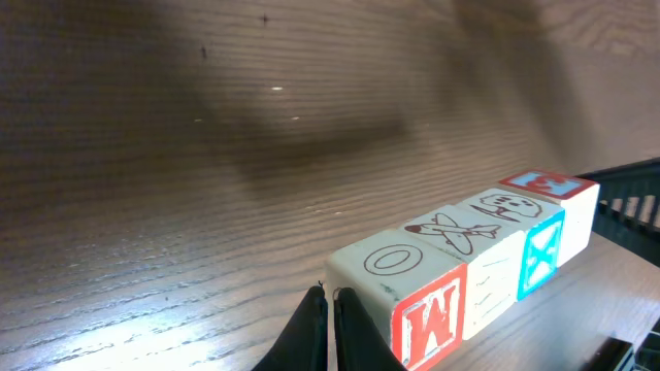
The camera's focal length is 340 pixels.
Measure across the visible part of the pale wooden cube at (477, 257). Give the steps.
True size ≈ 4.2 cm
Edge pixels: (447, 206), (507, 308)
Apparent size = √((507 - 447)² + (308 - 206)²) = 118 px
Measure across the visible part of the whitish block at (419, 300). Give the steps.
True size ≈ 4.5 cm
Edge pixels: (358, 242), (461, 340)
Apparent size = √((461 - 358)² + (340 - 242)²) = 142 px
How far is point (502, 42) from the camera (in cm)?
30.3
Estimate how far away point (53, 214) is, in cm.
12.2
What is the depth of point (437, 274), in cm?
9.3
